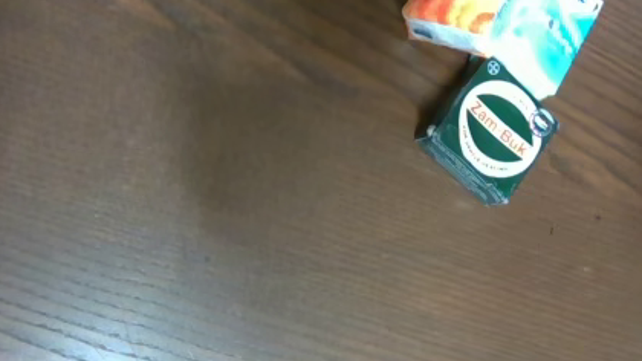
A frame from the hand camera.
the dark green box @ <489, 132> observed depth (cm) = 28.5
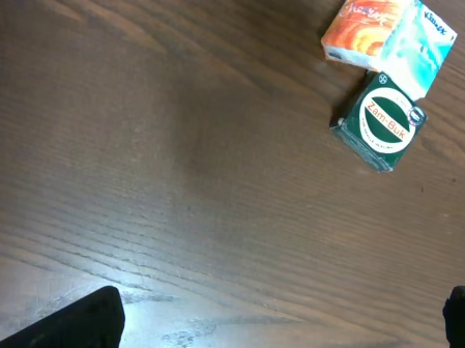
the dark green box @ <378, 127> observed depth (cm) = 28.5
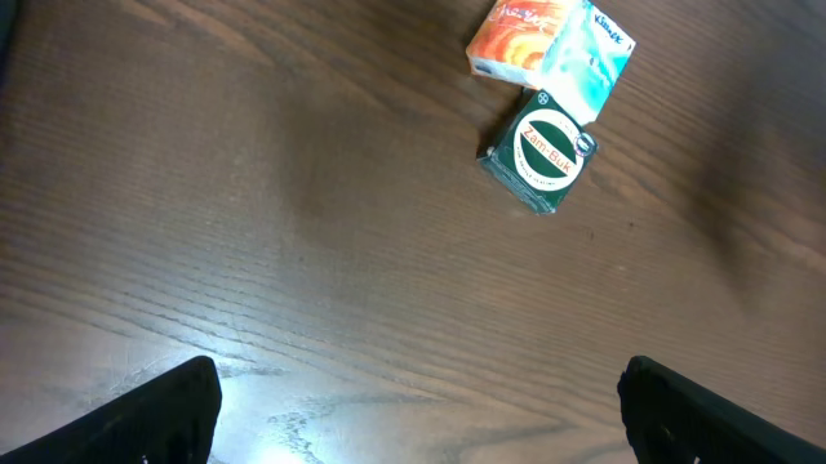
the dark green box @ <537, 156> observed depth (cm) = 28.5
